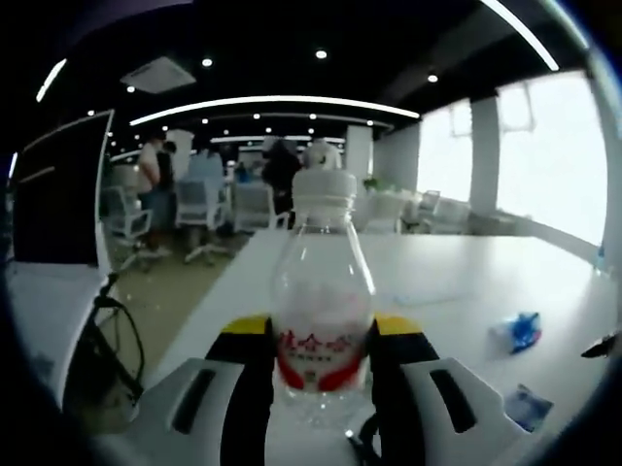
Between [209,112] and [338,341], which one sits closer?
[338,341]

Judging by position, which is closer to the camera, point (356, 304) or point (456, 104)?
point (356, 304)

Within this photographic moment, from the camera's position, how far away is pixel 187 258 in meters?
2.142

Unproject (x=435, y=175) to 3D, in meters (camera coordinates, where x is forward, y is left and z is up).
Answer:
(3.483, -2.275, 1.029)

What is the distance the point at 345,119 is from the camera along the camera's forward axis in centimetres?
475.8

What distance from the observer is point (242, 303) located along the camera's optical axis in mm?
404

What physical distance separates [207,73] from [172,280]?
304.7 cm

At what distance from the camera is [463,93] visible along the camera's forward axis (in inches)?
90.75

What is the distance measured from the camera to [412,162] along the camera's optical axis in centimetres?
429.2

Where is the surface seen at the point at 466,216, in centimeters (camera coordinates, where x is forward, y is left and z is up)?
(205.1, -180.1, 14.5)

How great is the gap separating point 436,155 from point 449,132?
57.6 centimetres

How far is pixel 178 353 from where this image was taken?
227mm

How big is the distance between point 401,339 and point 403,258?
2.252 feet

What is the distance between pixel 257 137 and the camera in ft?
16.295

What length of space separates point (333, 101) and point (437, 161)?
2.323 meters

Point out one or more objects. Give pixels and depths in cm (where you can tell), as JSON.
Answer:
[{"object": "clear water bottle", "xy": [322, 311]}, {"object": "white table", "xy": [437, 282], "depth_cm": 52.6}]

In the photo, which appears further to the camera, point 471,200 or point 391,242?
point 471,200

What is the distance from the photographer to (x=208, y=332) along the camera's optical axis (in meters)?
0.297
